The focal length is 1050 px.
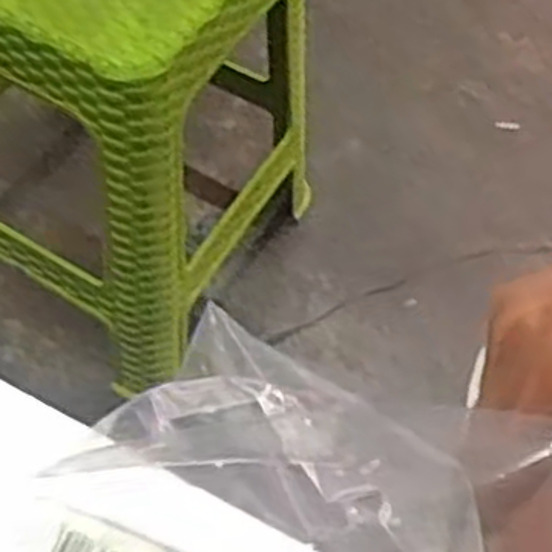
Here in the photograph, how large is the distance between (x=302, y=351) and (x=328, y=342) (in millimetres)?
33

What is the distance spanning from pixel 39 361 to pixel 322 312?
0.33m

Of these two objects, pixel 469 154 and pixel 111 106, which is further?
pixel 469 154

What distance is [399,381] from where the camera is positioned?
1186mm

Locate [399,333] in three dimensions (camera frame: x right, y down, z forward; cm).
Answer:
(14.2, 6.6, 123.3)

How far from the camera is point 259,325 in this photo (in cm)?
118.7

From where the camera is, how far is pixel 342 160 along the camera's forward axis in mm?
1318

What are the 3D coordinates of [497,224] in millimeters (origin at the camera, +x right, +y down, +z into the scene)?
(274, -64, 1315)

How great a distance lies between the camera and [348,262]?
1.27 meters

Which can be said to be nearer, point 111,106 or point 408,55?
point 111,106

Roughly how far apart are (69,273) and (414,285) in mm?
426

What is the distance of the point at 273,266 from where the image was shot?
1.24 metres

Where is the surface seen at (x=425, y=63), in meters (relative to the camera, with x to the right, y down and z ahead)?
(0.204, -0.290, 1.428)

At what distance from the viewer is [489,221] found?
51.98 inches

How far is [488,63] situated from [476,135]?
0.425 ft

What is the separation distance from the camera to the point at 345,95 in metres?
1.38

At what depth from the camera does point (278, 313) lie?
47.41 inches

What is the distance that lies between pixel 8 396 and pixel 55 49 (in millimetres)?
465

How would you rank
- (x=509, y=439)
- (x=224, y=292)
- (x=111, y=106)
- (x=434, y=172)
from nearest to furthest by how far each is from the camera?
(x=509, y=439), (x=111, y=106), (x=224, y=292), (x=434, y=172)

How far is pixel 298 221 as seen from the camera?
4.186 feet

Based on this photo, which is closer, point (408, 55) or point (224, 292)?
point (224, 292)

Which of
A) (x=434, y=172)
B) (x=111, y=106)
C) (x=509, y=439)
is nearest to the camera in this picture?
(x=509, y=439)

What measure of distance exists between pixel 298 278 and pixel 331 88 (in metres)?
0.29
